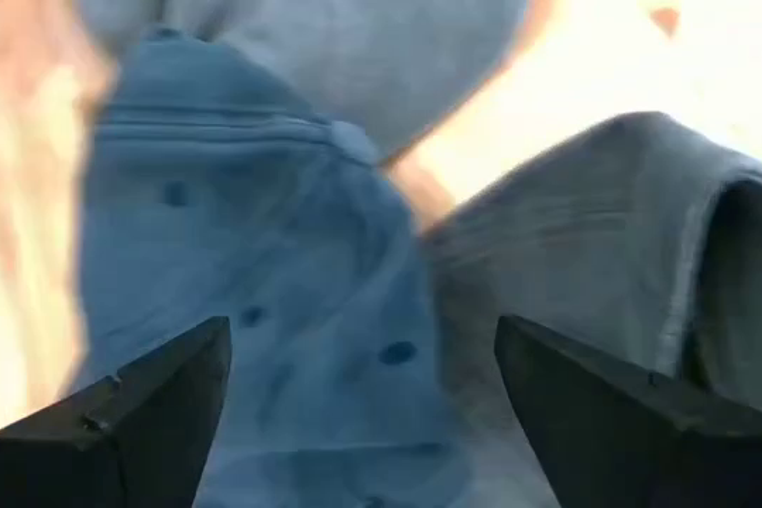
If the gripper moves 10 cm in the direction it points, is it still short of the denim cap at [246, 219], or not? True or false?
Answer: False.
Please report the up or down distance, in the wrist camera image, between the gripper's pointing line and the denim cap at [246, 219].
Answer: Up: 1.2 cm.
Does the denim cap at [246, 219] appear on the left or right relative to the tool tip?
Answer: Left.
